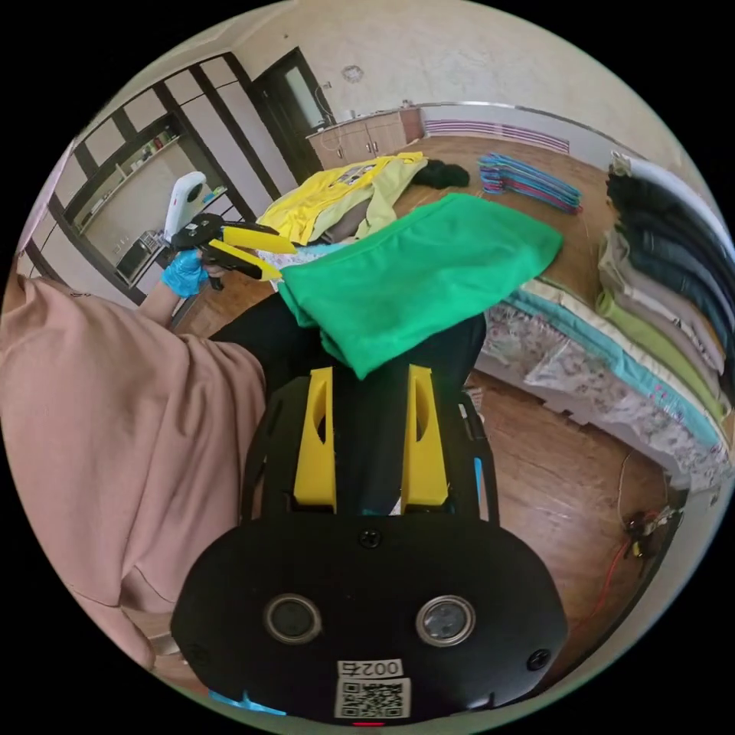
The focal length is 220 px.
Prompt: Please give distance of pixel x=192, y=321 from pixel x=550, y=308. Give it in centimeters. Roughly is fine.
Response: approximately 353 cm

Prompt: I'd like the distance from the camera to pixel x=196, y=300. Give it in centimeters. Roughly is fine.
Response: approximately 262 cm

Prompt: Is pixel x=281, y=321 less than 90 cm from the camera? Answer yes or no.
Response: yes

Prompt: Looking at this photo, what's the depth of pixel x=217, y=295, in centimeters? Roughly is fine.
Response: approximately 232 cm

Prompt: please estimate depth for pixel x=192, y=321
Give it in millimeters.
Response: approximately 2338 mm

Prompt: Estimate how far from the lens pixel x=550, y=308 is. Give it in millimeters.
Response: approximately 361 mm

